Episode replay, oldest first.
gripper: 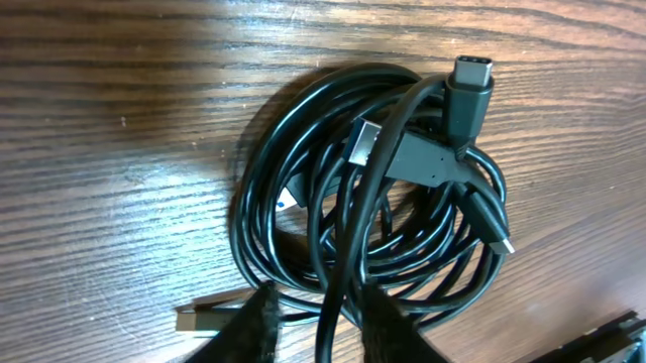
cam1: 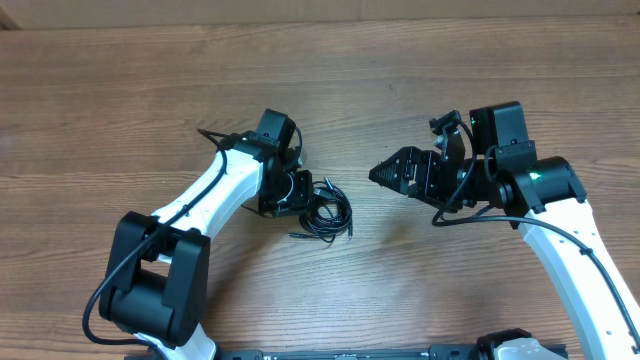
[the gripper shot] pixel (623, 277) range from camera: 337 millimeters
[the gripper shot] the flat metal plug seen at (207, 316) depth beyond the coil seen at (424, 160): 37 millimeters
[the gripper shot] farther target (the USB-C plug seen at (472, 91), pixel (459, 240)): Pixel (459, 240)
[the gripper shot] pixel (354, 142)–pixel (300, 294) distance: 92 millimeters
